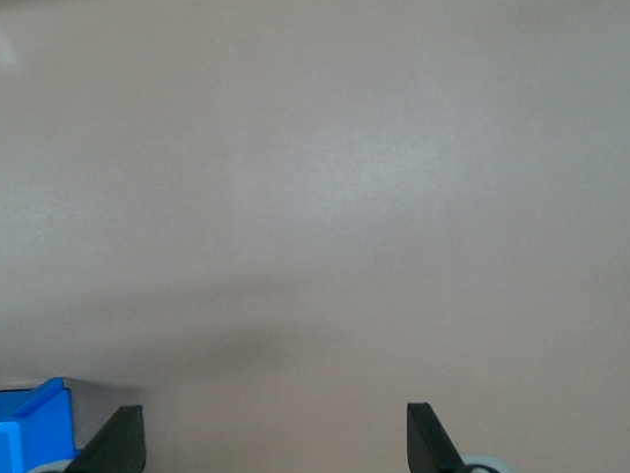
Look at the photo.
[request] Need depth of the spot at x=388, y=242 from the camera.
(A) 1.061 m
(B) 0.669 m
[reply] (B) 0.669 m
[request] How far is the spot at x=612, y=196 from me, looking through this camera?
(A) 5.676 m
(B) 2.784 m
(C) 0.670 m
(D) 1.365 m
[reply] (C) 0.670 m
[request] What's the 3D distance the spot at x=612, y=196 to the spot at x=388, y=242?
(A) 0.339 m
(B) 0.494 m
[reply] (A) 0.339 m
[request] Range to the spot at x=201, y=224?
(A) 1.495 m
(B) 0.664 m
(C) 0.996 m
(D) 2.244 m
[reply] (B) 0.664 m
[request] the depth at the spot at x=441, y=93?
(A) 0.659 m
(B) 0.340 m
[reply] (A) 0.659 m
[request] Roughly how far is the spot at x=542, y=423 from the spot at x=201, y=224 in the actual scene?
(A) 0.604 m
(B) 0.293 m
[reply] (A) 0.604 m
